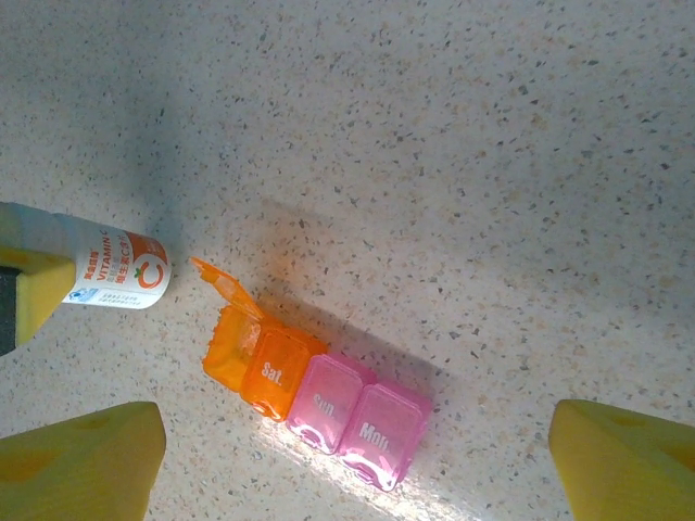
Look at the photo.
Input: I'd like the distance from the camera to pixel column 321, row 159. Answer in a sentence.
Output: From the viewpoint of this photo, pixel column 321, row 159 is 22.7 centimetres away.
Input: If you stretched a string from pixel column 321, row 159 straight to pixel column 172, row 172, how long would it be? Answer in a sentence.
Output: Pixel column 321, row 159 and pixel column 172, row 172 are 10.9 centimetres apart.
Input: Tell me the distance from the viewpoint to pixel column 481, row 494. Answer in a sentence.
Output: The range from the camera to pixel column 481, row 494 is 18.1 centimetres.
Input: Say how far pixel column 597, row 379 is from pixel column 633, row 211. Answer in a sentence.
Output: The segment joining pixel column 597, row 379 and pixel column 633, row 211 has a length of 6.8 centimetres.
